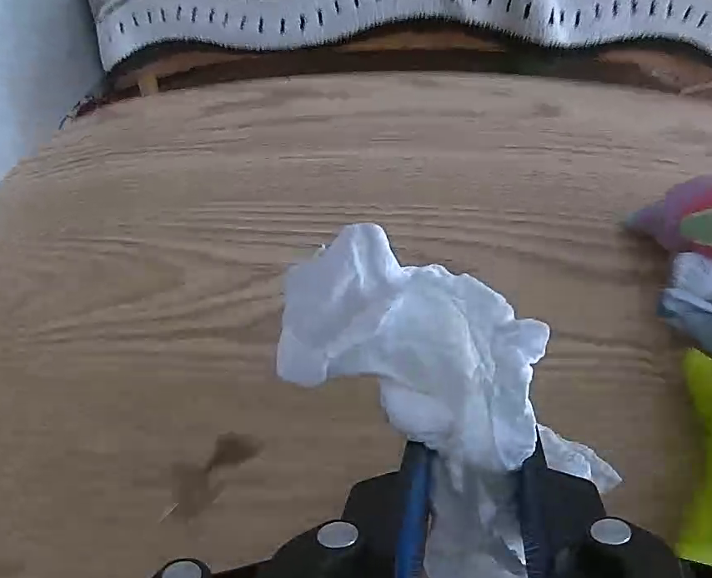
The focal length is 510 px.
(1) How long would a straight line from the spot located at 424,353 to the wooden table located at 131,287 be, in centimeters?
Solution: approx. 18.8 cm
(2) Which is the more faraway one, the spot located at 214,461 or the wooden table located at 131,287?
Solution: the wooden table
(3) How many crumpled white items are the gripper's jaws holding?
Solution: The gripper's jaws are holding one crumpled white item.
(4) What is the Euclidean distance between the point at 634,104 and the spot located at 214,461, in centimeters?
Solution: approx. 34.0 cm
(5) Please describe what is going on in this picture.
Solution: A black gripper is holding a crumpled white piece of tissue or cloth above a wooden surface. Some colourful items, including a bright yellow-green one, are partly visible at the right edge. A white fabric with short dark marks runs along the top.
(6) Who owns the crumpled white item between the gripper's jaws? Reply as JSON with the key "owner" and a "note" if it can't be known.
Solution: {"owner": null, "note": "The photo does not show who owns it."}
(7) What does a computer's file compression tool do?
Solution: It makes files take up less storage space by encoding their data more efficiently.
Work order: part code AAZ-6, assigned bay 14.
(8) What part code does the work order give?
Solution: The work order gives the part code AAZ-6.
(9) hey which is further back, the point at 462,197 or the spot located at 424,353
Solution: the point at 462,197
